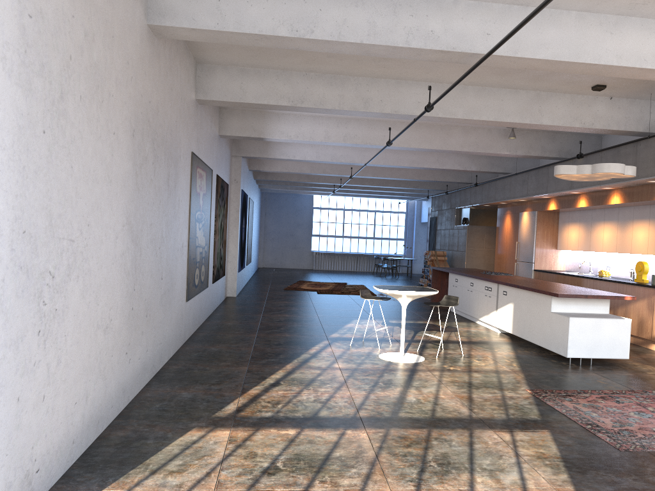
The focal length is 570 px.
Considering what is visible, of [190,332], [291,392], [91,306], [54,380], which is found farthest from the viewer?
[190,332]

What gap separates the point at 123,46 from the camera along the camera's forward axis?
4.52 meters

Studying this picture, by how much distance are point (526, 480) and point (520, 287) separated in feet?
17.8

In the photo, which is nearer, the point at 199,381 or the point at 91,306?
the point at 91,306

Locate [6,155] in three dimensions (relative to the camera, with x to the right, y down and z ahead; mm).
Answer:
(-1649, -489, 2707)

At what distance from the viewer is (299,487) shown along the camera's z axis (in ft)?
11.8

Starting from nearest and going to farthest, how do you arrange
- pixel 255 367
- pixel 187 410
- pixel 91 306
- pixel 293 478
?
pixel 293 478
pixel 91 306
pixel 187 410
pixel 255 367

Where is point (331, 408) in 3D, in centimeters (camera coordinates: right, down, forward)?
(-19, 140, 527)

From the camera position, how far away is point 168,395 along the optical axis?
5440 mm

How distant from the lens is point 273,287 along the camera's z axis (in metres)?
17.0

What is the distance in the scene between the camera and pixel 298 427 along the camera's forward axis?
4.70 meters

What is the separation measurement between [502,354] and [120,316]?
18.0 ft

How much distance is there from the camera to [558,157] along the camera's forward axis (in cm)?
1181

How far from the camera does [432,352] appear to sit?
8142 mm

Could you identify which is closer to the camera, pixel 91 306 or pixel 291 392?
pixel 91 306

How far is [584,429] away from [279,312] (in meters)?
7.44

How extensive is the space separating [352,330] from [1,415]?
23.8 ft

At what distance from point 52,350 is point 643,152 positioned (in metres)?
8.61

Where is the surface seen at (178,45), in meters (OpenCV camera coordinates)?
(-2.05, -2.50, 6.67)

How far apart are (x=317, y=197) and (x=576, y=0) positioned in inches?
873

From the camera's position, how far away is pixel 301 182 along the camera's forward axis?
20.0 metres

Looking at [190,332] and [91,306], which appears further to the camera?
[190,332]

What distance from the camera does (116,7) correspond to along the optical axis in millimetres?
4292
